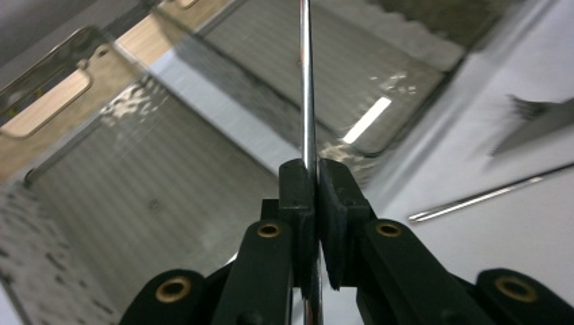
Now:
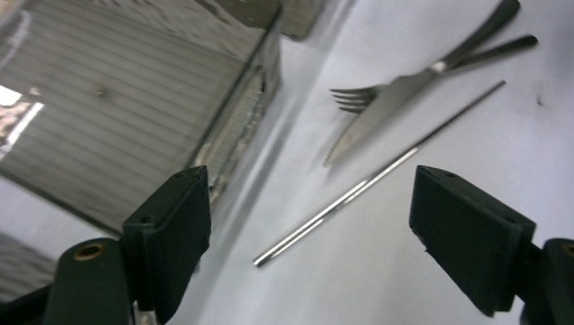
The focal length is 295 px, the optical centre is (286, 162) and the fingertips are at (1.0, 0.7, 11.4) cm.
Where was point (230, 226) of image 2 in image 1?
[391, 186]
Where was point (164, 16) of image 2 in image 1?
[365, 14]
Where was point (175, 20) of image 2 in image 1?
[373, 18]
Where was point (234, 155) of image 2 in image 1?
[401, 133]
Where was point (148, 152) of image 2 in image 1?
[328, 114]
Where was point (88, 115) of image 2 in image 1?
[286, 76]
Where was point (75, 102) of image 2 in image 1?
[277, 64]
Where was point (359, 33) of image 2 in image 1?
[534, 55]
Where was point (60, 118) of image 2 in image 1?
[262, 73]
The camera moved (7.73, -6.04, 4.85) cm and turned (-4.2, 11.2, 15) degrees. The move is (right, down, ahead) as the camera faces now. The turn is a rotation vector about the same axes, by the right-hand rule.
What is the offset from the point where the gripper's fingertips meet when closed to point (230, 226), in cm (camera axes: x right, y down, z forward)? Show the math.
Same point in image 1: (391, 186)
Lens distortion: small
With the camera's turn undone = (391, 186) rotated by (4.2, -11.2, -15) degrees = (330, 145)
Parallax in x = 330 - 230 = 100 px
Pixels from centre = 330 - 286 = 44 px
Depth = (focal length * move right - pixels from centre * move ahead) / parallax = (295 * 7.73 - 44 * 4.85) / 100 = (2280.35 - 213.4) / 100 = 2066.95 / 100 = 20.7 cm
Right of the camera = (x - centre x) * depth / focal length = (230 - 286) * 20.7 / 295 = -3.9 cm
Down from the camera = (y - centre y) * depth / focal length = (226 - 162) * 20.7 / 295 = 4.5 cm
Offset = (right, down, depth) - fingertips = (-3.9, 4.5, 20.7) - (1.0, 0.7, 11.4) = (-4.9, 3.8, 9.3) cm
Is that point where the fingertips would close? no
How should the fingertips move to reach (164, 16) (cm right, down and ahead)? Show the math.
Same point in image 1: (365, 14)
Lens distortion: small
With the camera's turn undone = (365, 14) rotated by (4.2, -11.2, -15) degrees = (264, -19)
Parallax in x = 264 - 164 = 100 px
Pixels from centre = 264 - 286 = -22 px
Depth = (focal length * move right - pixels from centre * move ahead) / parallax = (295 * 7.73 - (-22) * 4.85) / 100 = (2280.35 - (-106.7)) / 100 = 2387.05 / 100 = 23.9 cm
Right of the camera ~ -10.0 cm
Down from the camera ~ -12.0 cm
Offset = (right, down, depth) - fingertips = (-10.0, -12.0, 23.9) - (1.0, 0.7, 11.4) = (-11.0, -12.7, 12.5) cm
Is that point where the fingertips would close? no
